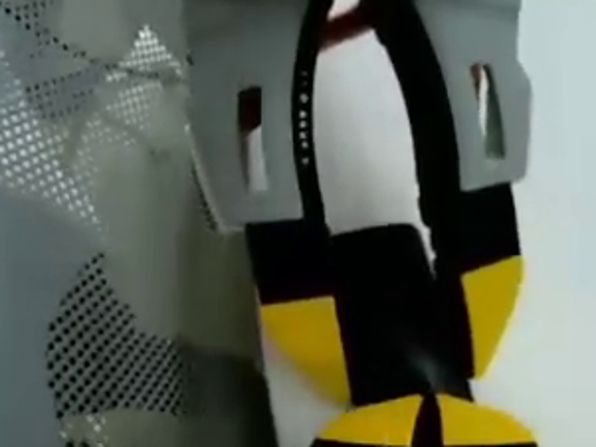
In the actual world, point (355, 143) is how far from point (210, 95)? Use inches.
Answer:
4.0 inches
In the actual world, point (379, 101) is how far from point (595, 159)? Use inches.
Answer:
4.5 inches
In the actual world, point (577, 311) is how far from point (244, 36)? Use inches.
Answer:
6.1 inches
How far is point (355, 143) from where the picture was taken? Use inches.
Answer:
7.3 inches
Point (577, 311): more than 12 inches from the lens or not? True or false?
Answer:
false
Depth estimate for point (379, 101), please. Use inches.
Answer:
7.8 inches
What depth would a depth sensor at the camera report for point (210, 95)? Use inches.
Answer:
3.8 inches
How much distance separates the camera from point (274, 408)? Use inches.
Answer:
5.4 inches
